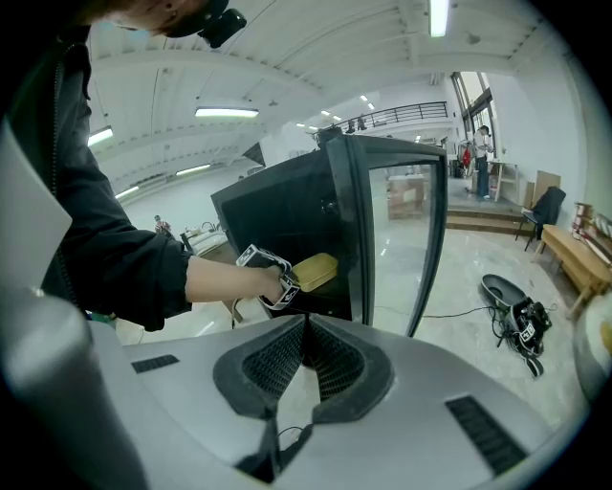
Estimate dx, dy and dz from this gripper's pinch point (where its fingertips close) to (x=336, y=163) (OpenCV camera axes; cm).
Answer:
(4.1, -15.1, 5.0)

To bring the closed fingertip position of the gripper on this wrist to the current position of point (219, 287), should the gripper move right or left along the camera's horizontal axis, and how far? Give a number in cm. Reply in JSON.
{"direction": "left", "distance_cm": 15.4}

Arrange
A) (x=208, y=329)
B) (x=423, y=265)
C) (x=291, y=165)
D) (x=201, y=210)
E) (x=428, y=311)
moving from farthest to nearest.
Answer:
(x=201, y=210)
(x=208, y=329)
(x=428, y=311)
(x=423, y=265)
(x=291, y=165)

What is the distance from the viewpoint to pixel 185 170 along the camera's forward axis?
3.52 metres

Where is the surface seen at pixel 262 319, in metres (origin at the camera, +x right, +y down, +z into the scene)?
(-0.414, 0.682, 1.221)

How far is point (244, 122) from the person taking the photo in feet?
9.16

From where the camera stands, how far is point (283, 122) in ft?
10.41

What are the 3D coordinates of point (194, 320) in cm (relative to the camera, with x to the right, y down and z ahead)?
(-137.1, 91.0, 138.2)

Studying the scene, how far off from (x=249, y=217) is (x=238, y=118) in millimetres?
3791

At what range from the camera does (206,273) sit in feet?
0.75

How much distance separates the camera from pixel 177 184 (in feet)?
11.88

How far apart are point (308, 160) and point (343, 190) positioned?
86 millimetres

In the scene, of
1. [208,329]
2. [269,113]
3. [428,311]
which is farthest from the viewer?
[269,113]

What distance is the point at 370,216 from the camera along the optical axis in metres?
0.17

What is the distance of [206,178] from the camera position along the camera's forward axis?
4.20 m

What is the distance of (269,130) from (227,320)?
4508 millimetres

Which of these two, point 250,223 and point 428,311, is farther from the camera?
point 428,311

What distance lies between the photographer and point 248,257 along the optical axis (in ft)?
1.07

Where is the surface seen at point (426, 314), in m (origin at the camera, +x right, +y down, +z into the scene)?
(0.911, 0.525, 0.853)

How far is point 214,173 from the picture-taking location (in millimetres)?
4349

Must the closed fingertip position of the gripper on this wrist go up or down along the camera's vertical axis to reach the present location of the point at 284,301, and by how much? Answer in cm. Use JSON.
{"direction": "down", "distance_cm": 8.0}

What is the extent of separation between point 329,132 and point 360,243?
14.3 cm

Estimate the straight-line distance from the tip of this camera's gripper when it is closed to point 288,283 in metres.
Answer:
0.23

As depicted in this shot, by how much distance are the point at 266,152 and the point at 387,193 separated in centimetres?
482.1

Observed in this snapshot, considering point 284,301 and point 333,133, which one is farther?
point 284,301

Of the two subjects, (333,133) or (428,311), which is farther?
(428,311)

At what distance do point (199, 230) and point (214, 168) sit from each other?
2.25m
